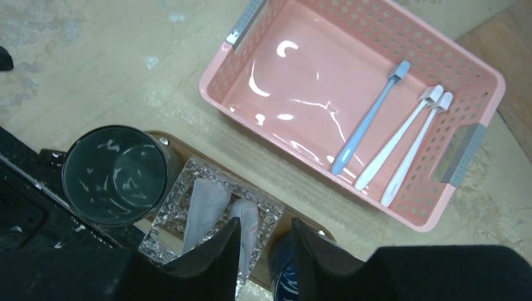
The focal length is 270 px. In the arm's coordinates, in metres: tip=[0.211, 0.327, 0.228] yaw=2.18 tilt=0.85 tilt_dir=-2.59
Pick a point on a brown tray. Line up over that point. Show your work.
Brown tray: at (259, 276)
Spot straight below the gripper: (259, 205)
Gap right in the picture ≈ 0.004 m
Gap up in the picture ≈ -0.093 m
Picture right, in the arm's axes = (cos(yaw), sin(yaw)) = (cos(2.18), sin(2.18)) = (-0.572, 0.820)
Picture up, in the arm's axes = (-sin(yaw), cos(yaw)) = (-0.820, -0.572)
Move = gap right × picture right + gap up × picture up = 0.004 × (-0.572, 0.820) + (-0.093) × (-0.820, -0.572) = (0.074, 0.056) m
New position = tip + move = (0.211, 0.327) + (0.074, 0.056) = (0.285, 0.383) m
Length of the move = √(0.074² + 0.056²) = 0.093 m
Lined up already (within 0.02 m)? 0.093 ≥ 0.02, so no
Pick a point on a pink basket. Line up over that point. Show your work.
Pink basket: at (294, 81)
Spot straight below the gripper: (259, 205)
Gap right in the picture ≈ 0.052 m
Gap up in the picture ≈ 0.159 m
Picture right, in the arm's axes = (cos(yaw), sin(yaw)) = (cos(2.18), sin(2.18)) = (-0.572, 0.820)
Picture up, in the arm's axes = (-sin(yaw), cos(yaw)) = (-0.820, -0.572)
Move = gap right × picture right + gap up × picture up = 0.052 × (-0.572, 0.820) + 0.159 × (-0.820, -0.572) = (-0.160, -0.048) m
New position = tip + move = (0.211, 0.327) + (-0.160, -0.048) = (0.051, 0.279) m
Length of the move = √((-0.160)² + (-0.048)²) = 0.167 m
Lined up already (within 0.02 m)? 0.167 ≥ 0.02, so no
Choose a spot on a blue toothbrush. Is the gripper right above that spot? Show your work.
Blue toothbrush: at (399, 71)
Spot straight below the gripper: (259, 205)
Gap right in the picture ≈ 0.193 m
Gap up in the picture ≈ 0.168 m
Picture right, in the arm's axes = (cos(yaw), sin(yaw)) = (cos(2.18), sin(2.18)) = (-0.572, 0.820)
Picture up, in the arm's axes = (-sin(yaw), cos(yaw)) = (-0.820, -0.572)
Move = gap right × picture right + gap up × picture up = 0.193 × (-0.572, 0.820) + 0.168 × (-0.820, -0.572) = (-0.248, 0.062) m
New position = tip + move = (0.211, 0.327) + (-0.248, 0.062) = (-0.037, 0.389) m
Length of the move = √((-0.248)² + 0.062²) = 0.256 m
Lined up (within 0.02 m)? 0.256 ≥ 0.02, so no
